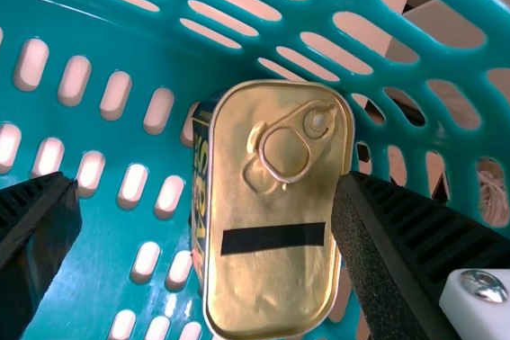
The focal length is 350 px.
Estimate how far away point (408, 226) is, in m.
0.088
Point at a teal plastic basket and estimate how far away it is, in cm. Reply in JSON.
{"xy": [51, 5], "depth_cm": 14.3}
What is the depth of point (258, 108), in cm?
12.3
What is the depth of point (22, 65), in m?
0.143
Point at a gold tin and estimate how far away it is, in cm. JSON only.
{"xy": [272, 138], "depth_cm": 12.5}
